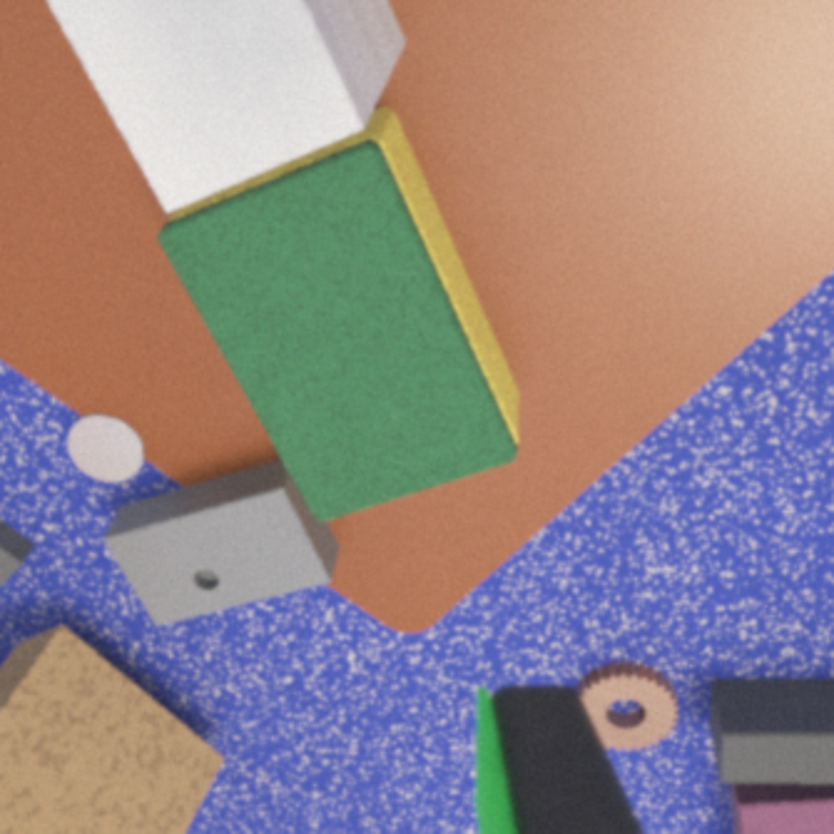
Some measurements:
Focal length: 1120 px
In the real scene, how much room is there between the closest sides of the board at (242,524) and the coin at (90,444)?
1 cm.

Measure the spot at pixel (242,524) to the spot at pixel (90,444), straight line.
5 cm.

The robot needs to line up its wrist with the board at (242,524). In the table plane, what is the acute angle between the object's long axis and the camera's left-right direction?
21°.

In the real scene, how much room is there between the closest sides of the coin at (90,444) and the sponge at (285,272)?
5 cm.

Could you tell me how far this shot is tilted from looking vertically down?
31°.

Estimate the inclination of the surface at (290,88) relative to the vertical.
90°.

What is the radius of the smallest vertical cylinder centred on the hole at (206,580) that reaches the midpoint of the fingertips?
15 cm.

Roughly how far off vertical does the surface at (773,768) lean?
90°.

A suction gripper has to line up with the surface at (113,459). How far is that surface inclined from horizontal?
0°.

